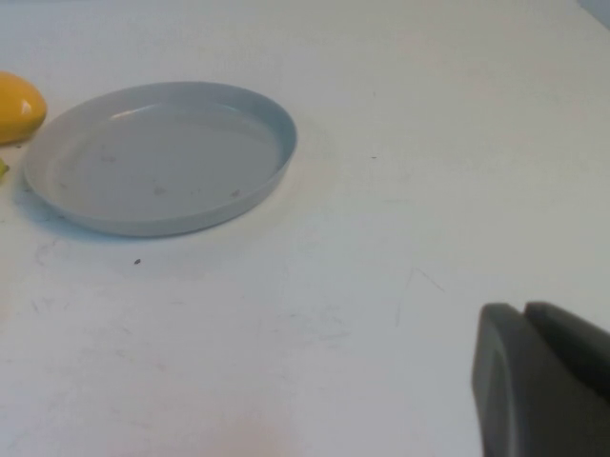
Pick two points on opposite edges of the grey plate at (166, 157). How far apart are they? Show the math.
True size ≈ 18.7 cm
Opposite edges: (24, 164), (292, 154)
Size in pixels = √((292 - 24)² + (164 - 154)²) = 268 px
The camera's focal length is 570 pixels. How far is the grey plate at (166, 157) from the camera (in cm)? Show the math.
Depth = focal length × true size / size in pixels = 570 × 18.7 / 268 = 39.8 cm
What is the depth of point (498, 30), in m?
0.635
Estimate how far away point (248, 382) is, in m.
0.277
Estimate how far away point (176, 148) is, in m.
0.443
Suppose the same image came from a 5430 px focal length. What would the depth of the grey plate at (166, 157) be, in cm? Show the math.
Depth = focal length × true size / size in pixels = 5430 × 18.7 / 268 = 378.9 cm
